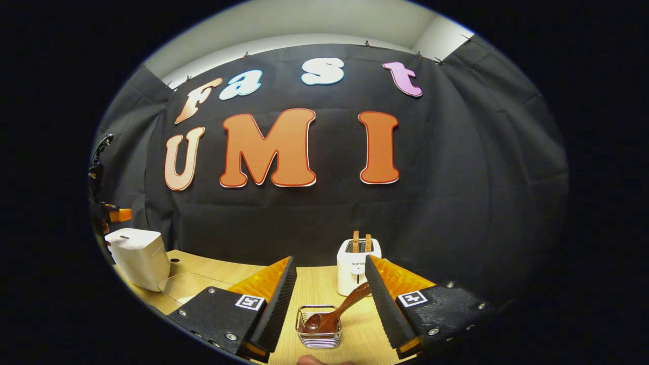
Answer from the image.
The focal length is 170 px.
deeper of the surface at 403,234 and the surface at 203,189: The surface at 403,234
camera-to-surface at 381,180 distance: 0.651 m
range offset the surface at 235,264 behind the surface at 457,233: 0.131 m
